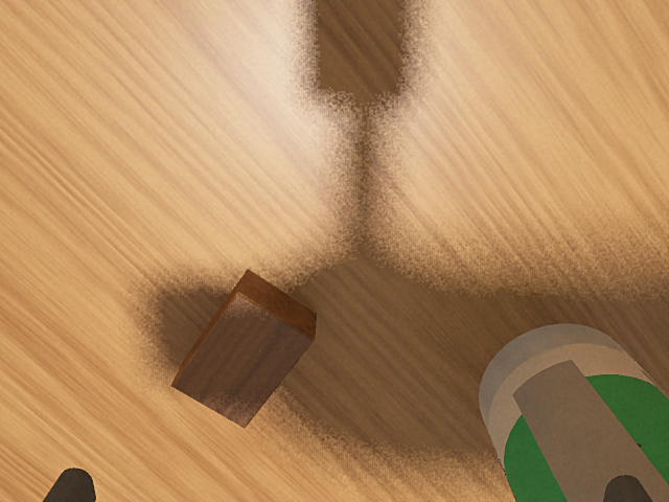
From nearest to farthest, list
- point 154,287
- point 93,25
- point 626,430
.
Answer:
point 626,430 → point 93,25 → point 154,287

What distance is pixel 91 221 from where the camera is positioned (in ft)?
0.620

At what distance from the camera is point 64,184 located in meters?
0.185

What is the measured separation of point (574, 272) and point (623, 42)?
0.076m

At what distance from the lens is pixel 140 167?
0.183m

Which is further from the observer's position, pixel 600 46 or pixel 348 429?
pixel 348 429

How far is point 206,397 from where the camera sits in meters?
0.188

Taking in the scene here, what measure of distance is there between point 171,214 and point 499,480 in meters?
0.166

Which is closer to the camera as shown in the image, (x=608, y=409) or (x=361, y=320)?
(x=608, y=409)

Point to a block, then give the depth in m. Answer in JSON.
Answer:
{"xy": [247, 349], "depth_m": 0.182}

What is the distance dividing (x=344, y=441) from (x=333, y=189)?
0.102m

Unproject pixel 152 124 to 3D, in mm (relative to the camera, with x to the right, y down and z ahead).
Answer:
(-59, -41, 178)

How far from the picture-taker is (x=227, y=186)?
0.606 ft

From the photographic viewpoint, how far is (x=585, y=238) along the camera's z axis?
190 mm

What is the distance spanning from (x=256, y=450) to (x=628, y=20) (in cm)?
19.9

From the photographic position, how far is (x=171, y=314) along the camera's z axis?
20.1cm

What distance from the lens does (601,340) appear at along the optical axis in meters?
0.192

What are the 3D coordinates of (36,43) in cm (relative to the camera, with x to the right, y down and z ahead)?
(-9.2, -6.4, 17.0)
